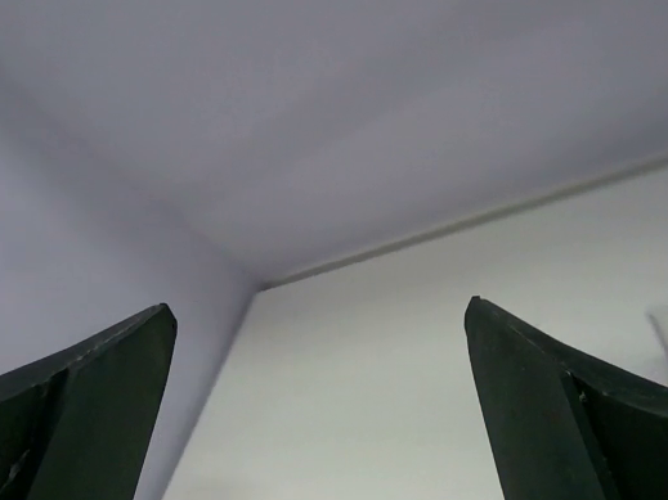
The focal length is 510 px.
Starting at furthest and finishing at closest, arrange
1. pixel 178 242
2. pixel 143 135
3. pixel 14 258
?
pixel 178 242 → pixel 143 135 → pixel 14 258

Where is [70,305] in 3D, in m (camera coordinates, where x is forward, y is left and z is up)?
(0.837, 0.435, -0.091)

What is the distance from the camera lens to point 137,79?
2.574 feet

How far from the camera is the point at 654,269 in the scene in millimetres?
522

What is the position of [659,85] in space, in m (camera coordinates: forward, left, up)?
(0.558, -0.364, 0.184)

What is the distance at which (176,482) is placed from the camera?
33.24 inches

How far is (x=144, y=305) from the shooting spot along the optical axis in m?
0.92

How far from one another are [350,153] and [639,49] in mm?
397

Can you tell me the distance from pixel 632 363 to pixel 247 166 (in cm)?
63.6

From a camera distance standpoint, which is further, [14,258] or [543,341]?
[14,258]

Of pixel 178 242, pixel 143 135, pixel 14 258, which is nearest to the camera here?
pixel 14 258

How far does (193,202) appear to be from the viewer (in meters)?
0.98

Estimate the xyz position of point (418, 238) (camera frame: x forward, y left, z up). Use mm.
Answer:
(842, -141, 19)

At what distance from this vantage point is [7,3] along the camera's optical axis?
2.446 ft

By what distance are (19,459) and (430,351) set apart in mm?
613

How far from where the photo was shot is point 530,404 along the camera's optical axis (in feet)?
0.33

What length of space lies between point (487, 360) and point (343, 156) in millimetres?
690

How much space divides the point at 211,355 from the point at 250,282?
178 mm

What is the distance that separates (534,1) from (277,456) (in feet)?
2.16

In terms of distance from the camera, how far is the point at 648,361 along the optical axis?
469mm

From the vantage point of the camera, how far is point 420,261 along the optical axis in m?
0.80

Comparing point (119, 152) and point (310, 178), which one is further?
point (119, 152)

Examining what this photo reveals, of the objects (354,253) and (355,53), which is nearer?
(355,53)
